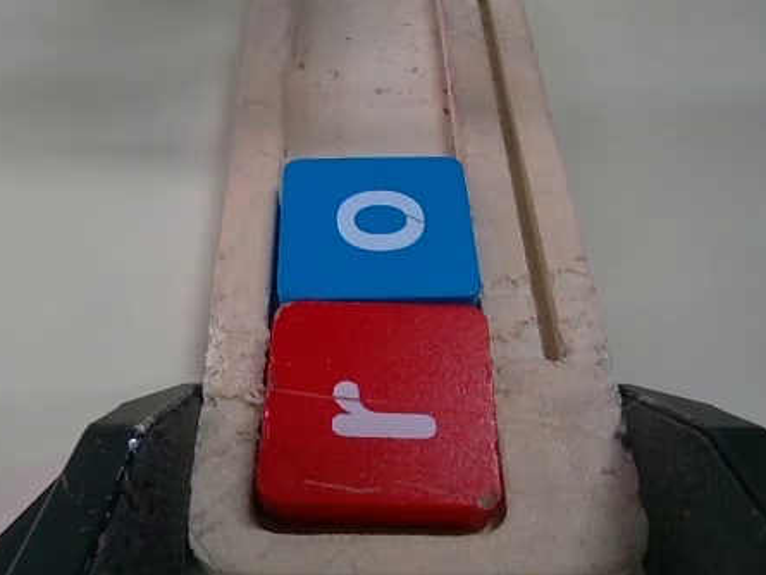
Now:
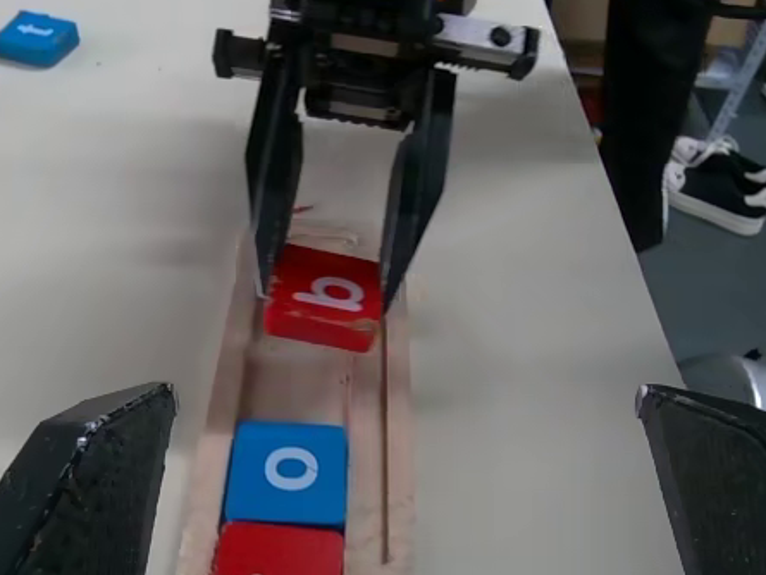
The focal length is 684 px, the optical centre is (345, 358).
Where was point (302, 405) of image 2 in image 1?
[380, 142]
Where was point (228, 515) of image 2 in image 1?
[282, 295]
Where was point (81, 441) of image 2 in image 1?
on the gripper
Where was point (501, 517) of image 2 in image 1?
[724, 287]
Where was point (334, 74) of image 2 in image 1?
out of view
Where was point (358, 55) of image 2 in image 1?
out of view
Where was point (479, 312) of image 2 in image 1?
[623, 21]
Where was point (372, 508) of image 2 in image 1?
[521, 277]
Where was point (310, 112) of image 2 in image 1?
out of view
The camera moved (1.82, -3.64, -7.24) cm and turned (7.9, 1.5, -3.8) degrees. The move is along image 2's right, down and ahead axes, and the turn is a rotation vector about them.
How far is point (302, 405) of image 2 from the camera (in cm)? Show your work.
Same point in image 1: (380, 142)
Lens distortion: small
Without the rotation = (380, 142) rotated by (-7.9, -1.5, 3.8) degrees = (372, 244)
Disparity in y = 244 - 405 = -161 px
Pixels from centre = 244 - 358 = -114 px
Depth = (focal length * move down - pixels from centre * move ahead) / disparity = (684 * (-3.64) - (-114) * (-7.24)) / (-161) = (-2489.76 - 825.36) / (-161) = -3315.12 / (-161) = 20.6 cm
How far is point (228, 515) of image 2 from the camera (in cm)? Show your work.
Same point in image 1: (282, 295)
Lens distortion: small
Without the rotation = (282, 295) rotated by (-7.9, -1.5, 3.8) degrees = (265, 385)
Disparity in y = 385 - 515 = -130 px
Pixels from centre = 385 - 358 = 27 px
Depth = (focal length * move down - pixels from centre * move ahead) / disparity = (684 * (-3.64) - 27 * (-7.24)) / (-130) = (-2489.76 - (-195.48)) / (-130) = -2294.28 / (-130) = 17.6 cm
